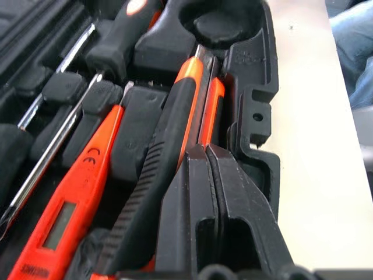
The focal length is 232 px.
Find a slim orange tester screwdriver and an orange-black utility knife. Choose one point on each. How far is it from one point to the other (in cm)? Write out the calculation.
Slim orange tester screwdriver: pixel (75, 199), depth ≈ 9.2 cm
Orange-black utility knife: pixel (175, 116), depth ≈ 10.5 cm
Offset across the image ≈ 5.2 cm
Depth offset = 10.5 - 9.2 = 1.3 cm
Total distance = √(offset across the image² + depth offset²) = √(5.2² + 1.3²) = 5.4 cm
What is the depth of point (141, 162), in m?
0.103
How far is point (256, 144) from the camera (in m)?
0.107
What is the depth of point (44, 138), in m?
0.109
